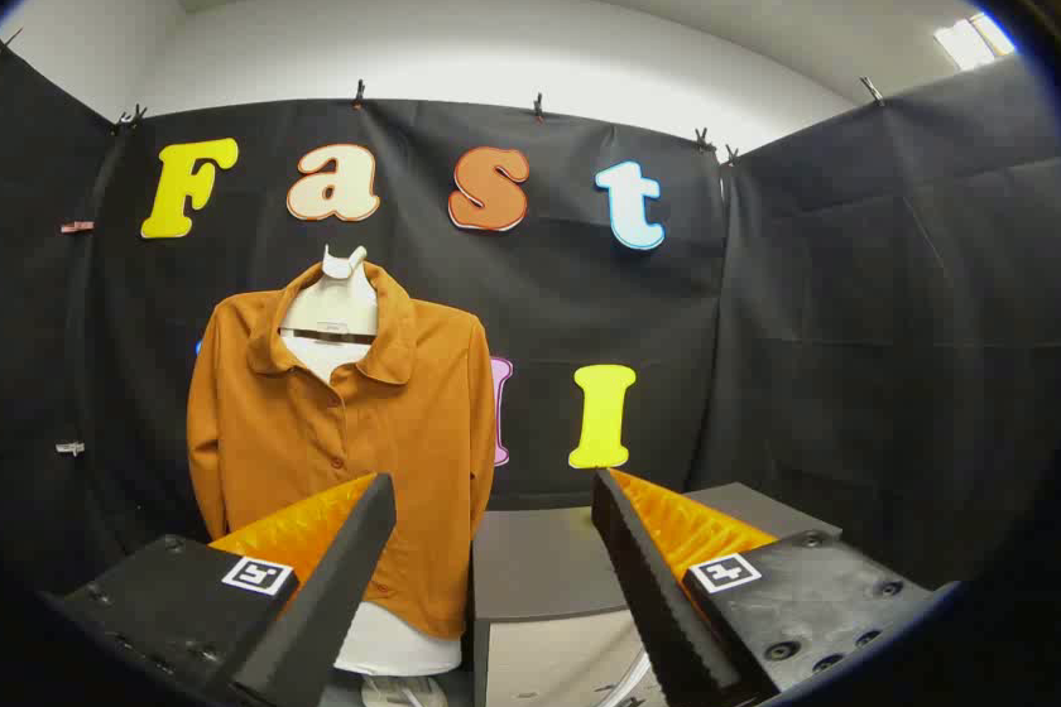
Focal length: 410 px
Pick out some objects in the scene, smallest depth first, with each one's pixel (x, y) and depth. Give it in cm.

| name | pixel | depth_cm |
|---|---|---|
| orange shirt | [265, 434] | 45.7 |
| yellow letter | [183, 176] | 80.1 |
| orange letter | [339, 181] | 89.8 |
| orange letter | [488, 196] | 96.8 |
| black curtain | [555, 294] | 99.0 |
| yellow letter | [603, 386] | 99.4 |
| blue letter | [628, 190] | 103.5 |

